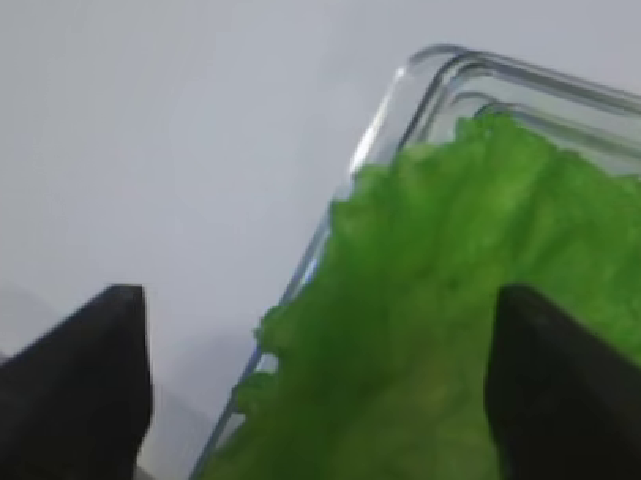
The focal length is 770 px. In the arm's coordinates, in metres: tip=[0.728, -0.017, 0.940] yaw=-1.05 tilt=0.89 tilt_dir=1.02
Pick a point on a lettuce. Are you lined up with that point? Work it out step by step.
Lettuce: at (357, 476)
Where the gripper would land if it went straight down: (344, 350)
Gap right in the image ≈ -0.006 m
Gap up in the image ≈ -0.019 m
Image right, in the arm's axes = (cos(yaw), sin(yaw)) = (cos(-1.05), sin(-1.05)) = (0.498, -0.867)
Image up, in the arm's axes = (-sin(yaw), cos(yaw)) = (0.867, 0.498)
Move = gap right × image right + gap up × image up = -0.006 × (0.498, -0.867) + (-0.019) × (0.867, 0.498) = (-0.019, -0.004) m
New position = tip + move = (0.728, -0.017) + (-0.019, -0.004) = (0.709, -0.021) m
Distance to move = √((-0.019)² + (-0.004)²) = 0.019 m
Lined up (within 0.02 m)? 0.019 < 0.02, so yes
